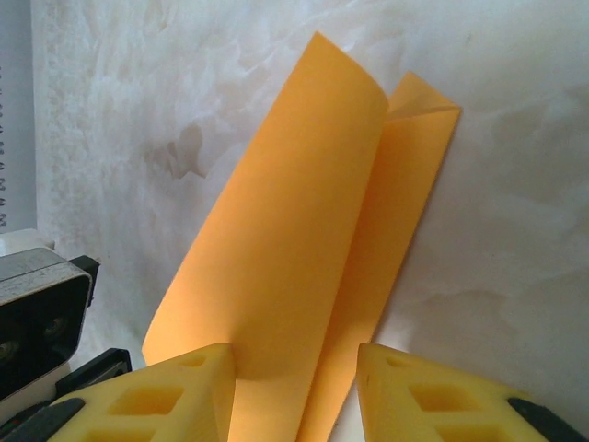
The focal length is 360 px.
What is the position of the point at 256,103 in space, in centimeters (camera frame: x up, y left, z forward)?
(4.8, 1.5, 14.2)

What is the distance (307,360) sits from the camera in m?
0.096

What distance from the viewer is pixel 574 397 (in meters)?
0.071

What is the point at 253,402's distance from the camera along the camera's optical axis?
10.0 centimetres

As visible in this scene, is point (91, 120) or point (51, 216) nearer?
point (91, 120)

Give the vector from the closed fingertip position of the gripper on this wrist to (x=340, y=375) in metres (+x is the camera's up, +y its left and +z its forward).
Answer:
(-0.010, -0.013, 0.016)

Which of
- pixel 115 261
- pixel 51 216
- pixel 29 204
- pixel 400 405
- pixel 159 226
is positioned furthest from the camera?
pixel 29 204

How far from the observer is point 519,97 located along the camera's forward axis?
75 millimetres

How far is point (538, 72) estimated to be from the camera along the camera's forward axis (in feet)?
0.239

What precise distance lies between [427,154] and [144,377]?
8.0 cm

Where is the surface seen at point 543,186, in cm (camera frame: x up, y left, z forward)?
(0.8, -5.1, 7.3)

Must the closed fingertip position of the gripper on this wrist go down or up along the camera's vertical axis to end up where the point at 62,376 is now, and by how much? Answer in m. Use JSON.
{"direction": "down", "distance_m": 0.031}

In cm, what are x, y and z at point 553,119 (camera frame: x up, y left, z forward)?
(2.1, -5.2, 7.1)

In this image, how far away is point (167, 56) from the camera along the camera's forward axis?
200 millimetres

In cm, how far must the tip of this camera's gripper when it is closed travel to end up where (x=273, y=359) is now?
0.6

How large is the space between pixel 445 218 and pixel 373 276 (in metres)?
0.024

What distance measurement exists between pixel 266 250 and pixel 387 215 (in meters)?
0.033

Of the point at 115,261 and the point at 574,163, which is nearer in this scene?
the point at 574,163

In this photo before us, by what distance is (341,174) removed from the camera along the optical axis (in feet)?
0.278

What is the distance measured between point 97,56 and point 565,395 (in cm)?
35.7

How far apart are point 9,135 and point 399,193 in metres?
0.720

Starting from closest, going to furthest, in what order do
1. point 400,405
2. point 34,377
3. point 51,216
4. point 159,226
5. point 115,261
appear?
point 400,405 → point 34,377 → point 159,226 → point 115,261 → point 51,216

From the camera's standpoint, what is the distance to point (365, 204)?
0.097 m

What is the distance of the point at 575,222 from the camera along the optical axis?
0.069 m

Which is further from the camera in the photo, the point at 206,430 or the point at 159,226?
the point at 159,226

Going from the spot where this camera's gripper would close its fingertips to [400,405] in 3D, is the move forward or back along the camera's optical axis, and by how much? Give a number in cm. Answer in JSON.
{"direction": "back", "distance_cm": 3.1}

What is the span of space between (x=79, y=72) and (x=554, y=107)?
0.391 m
